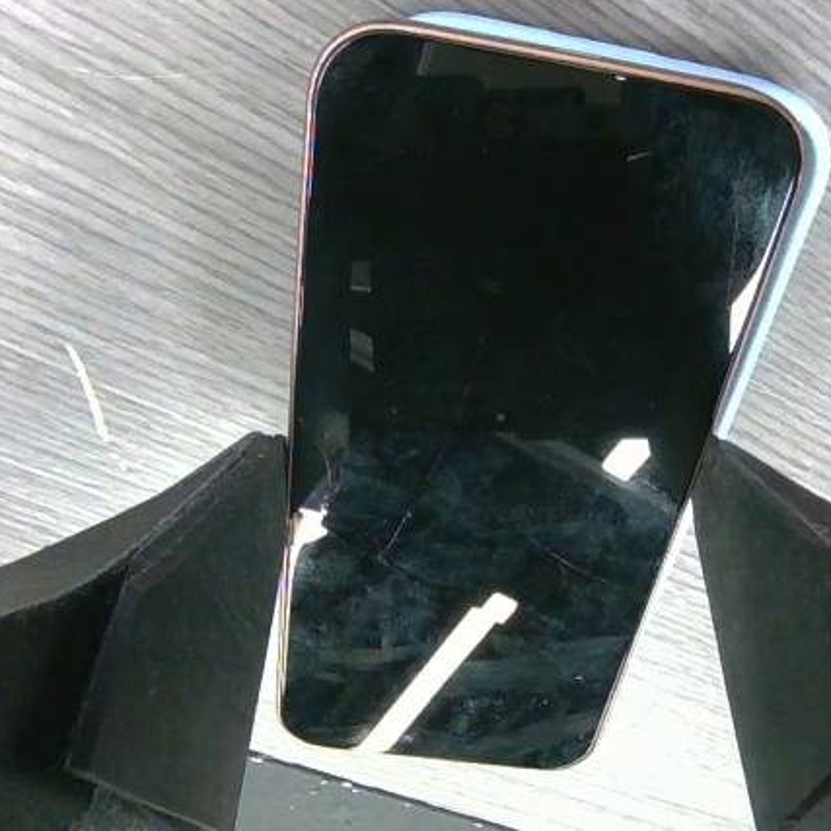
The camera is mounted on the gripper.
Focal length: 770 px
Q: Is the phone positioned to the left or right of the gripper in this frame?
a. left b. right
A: b
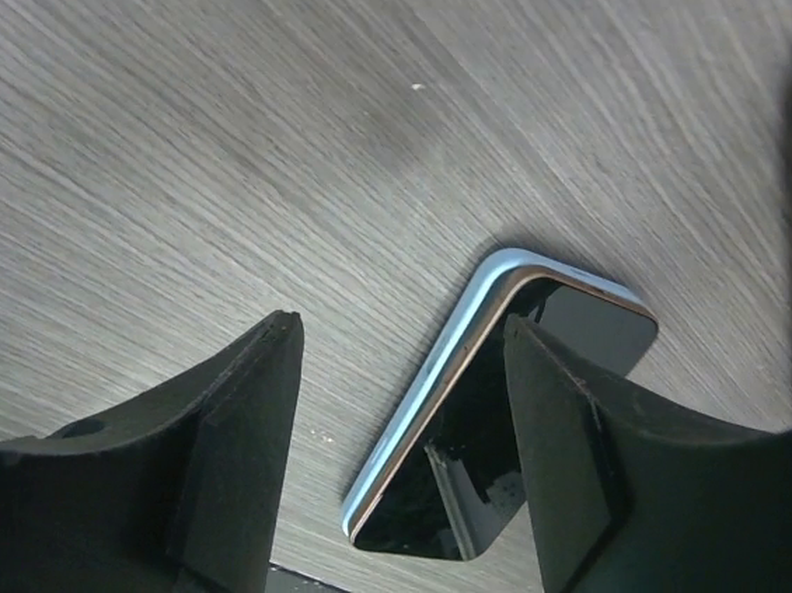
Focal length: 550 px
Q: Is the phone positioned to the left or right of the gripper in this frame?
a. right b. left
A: a
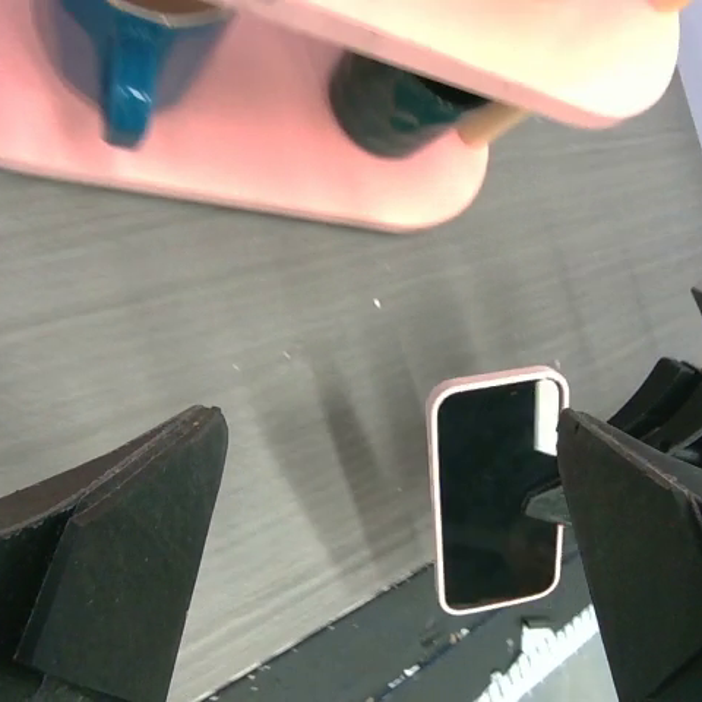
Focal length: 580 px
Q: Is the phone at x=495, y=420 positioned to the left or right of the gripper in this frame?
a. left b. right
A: b
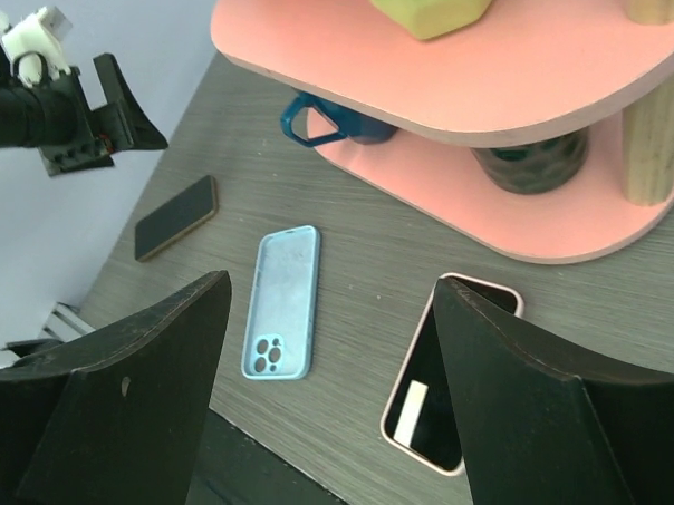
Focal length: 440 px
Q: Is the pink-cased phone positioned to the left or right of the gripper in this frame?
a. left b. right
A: b
